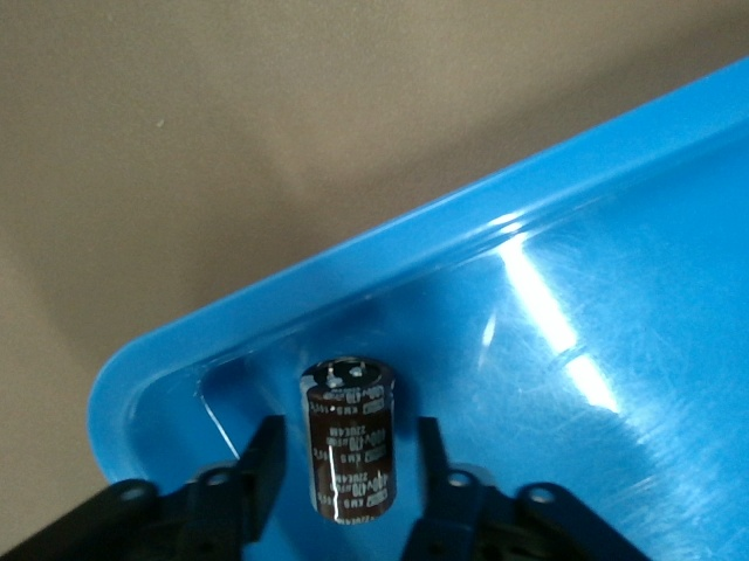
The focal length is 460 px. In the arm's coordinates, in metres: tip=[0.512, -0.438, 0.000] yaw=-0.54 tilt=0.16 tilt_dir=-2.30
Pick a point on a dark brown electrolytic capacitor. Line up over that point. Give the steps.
Dark brown electrolytic capacitor: pixel (346, 449)
Where the gripper would land: (349, 456)
Offset right in the image ≈ 0.002 m
Offset up in the image ≈ 0.020 m
Image right, in the arm's axes = (cos(yaw), sin(yaw)) = (cos(-0.54), sin(-0.54)) = (0.858, -0.514)
Image up, in the arm's axes = (-sin(yaw), cos(yaw)) = (0.514, 0.858)
Move = offset right × image right + offset up × image up = 0.002 × (0.858, -0.514) + 0.020 × (0.514, 0.858) = (0.012, 0.016) m
Target = tip + move = (0.512, -0.438) + (0.012, 0.016) = (0.524, -0.422) m
Length of the move = √(0.012² + 0.016²) = 0.02000 m
Lined up before the move (within 0.02 m)? 0.02000 ≥ 0.02, so no
